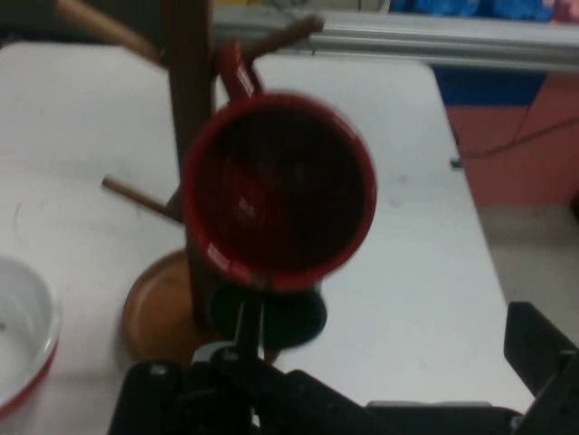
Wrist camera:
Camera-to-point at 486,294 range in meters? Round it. 0.54 meters.
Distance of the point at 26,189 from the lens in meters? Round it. 0.59 meters.
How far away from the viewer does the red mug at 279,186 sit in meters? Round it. 0.36 meters.
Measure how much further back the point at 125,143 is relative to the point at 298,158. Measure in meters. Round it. 0.30 meters.
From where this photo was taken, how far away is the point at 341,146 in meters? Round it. 0.31 meters.
